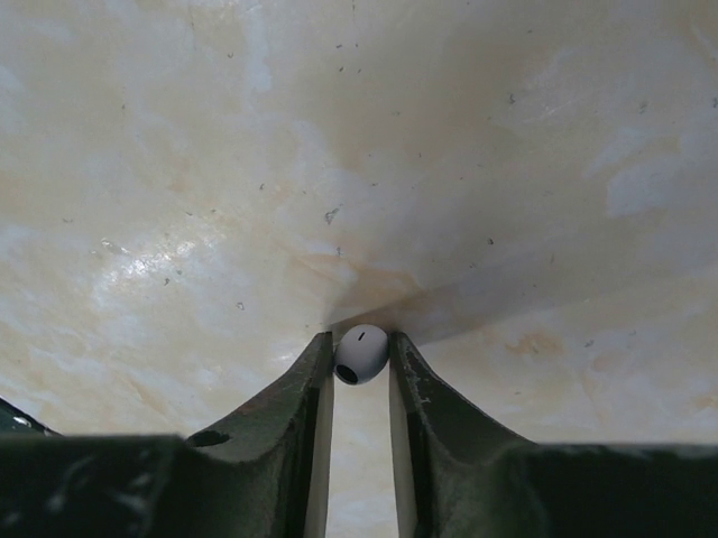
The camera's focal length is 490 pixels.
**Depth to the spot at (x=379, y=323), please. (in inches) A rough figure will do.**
Approx. 6 in.

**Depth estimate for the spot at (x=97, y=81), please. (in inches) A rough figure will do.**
Approx. 4 in.

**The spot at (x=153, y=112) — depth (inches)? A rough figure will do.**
Approx. 4 in.

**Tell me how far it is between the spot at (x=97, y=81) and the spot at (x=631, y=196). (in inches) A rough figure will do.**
Approx. 5 in.

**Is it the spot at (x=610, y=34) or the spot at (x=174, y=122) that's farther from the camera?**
The spot at (x=174, y=122).

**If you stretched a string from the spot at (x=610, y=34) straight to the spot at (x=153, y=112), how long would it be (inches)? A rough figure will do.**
Approx. 4 in.

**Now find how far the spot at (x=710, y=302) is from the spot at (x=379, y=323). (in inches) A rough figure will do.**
Approx. 4 in.

